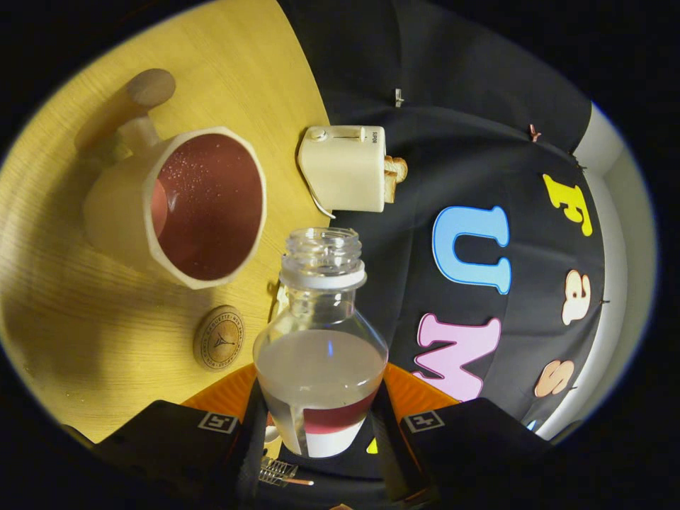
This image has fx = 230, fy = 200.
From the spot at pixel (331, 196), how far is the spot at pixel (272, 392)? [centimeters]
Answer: Roughly 44.2 cm in a straight line.
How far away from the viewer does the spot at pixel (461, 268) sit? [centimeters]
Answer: Its depth is about 64.0 cm.
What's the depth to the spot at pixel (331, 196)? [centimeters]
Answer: 47.0 cm.
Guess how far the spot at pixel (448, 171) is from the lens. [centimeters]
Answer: Somewhere near 72.7 cm.
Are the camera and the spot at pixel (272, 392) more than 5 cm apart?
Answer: Yep.
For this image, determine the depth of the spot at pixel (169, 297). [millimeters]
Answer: I'd estimate 154 mm.
